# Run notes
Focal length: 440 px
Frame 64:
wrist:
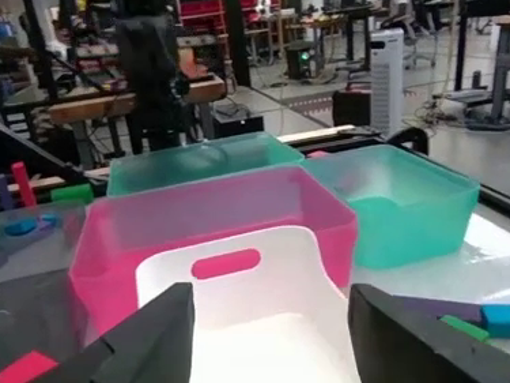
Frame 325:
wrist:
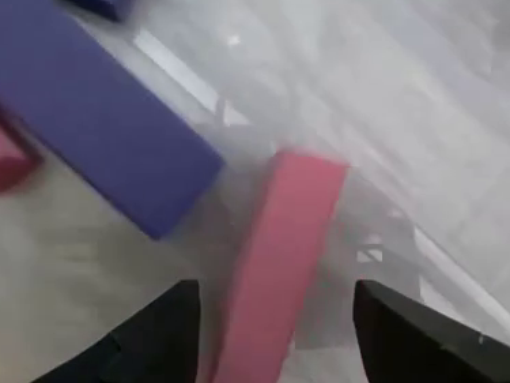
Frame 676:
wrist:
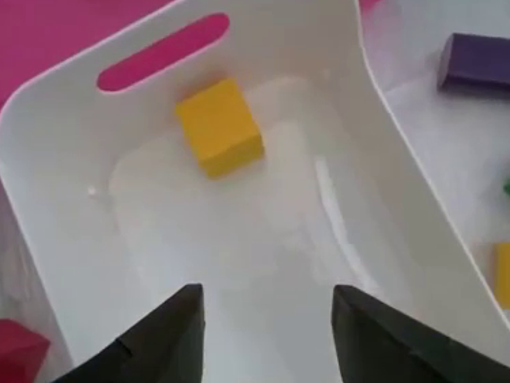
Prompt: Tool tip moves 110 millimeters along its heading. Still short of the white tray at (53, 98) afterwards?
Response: No.

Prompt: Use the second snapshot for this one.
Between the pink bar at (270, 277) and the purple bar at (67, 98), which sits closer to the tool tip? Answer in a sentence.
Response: The pink bar, it's closer.

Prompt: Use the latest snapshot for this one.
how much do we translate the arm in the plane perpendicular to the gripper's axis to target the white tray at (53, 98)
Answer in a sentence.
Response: Move the gripper 77 millimeters to the left and 43 millimeters up.

